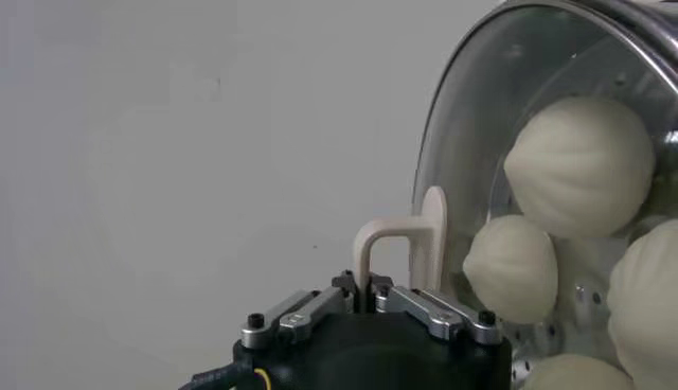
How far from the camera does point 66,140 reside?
494 mm

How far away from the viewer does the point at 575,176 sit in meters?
0.170

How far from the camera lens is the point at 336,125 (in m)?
0.482

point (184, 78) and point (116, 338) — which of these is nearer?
point (184, 78)

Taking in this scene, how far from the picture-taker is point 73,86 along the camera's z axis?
0.485 meters

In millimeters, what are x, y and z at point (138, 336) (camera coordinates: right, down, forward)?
(-306, 207, 518)

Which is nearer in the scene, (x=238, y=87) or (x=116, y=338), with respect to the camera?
(x=238, y=87)

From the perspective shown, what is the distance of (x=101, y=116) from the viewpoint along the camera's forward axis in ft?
1.600

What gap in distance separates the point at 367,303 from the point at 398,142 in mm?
307

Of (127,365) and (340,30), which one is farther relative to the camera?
(127,365)

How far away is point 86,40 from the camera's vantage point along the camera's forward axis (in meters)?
0.477

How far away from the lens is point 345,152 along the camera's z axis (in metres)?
0.487

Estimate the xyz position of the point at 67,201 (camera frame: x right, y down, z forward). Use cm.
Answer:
(-40.3, 0.5, 50.4)

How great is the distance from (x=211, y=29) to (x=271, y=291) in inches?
14.72

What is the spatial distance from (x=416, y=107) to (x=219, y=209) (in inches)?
12.27

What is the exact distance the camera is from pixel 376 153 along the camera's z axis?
0.488 meters

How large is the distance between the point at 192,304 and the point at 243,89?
31.8cm

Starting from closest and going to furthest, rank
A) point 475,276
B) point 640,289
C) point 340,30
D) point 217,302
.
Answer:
point 640,289
point 475,276
point 340,30
point 217,302

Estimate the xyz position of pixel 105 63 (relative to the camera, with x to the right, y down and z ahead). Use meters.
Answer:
(-0.330, -0.188, 0.479)

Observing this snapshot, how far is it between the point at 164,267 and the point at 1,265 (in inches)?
9.88

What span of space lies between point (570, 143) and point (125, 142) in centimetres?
53.1

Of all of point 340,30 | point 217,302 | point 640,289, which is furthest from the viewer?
point 217,302

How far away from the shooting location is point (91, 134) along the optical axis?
49.1 cm
